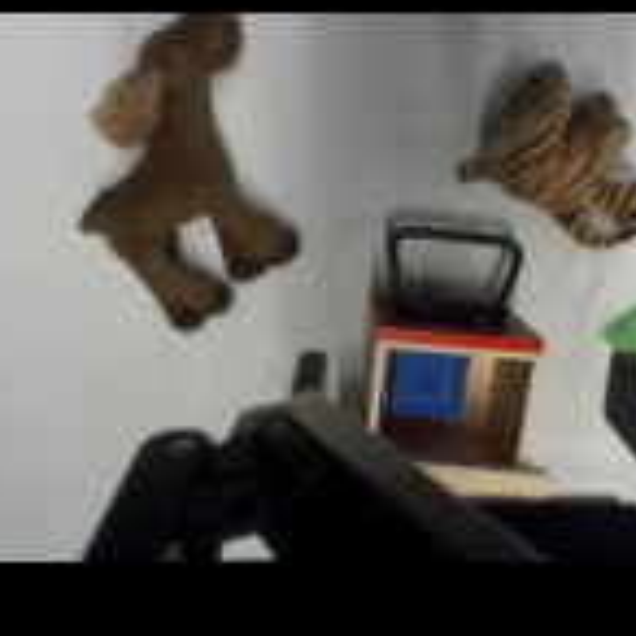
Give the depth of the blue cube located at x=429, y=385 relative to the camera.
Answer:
around 40.3 cm
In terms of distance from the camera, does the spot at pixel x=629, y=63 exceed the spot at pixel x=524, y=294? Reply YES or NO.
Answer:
NO
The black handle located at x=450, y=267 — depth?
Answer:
around 42.9 cm
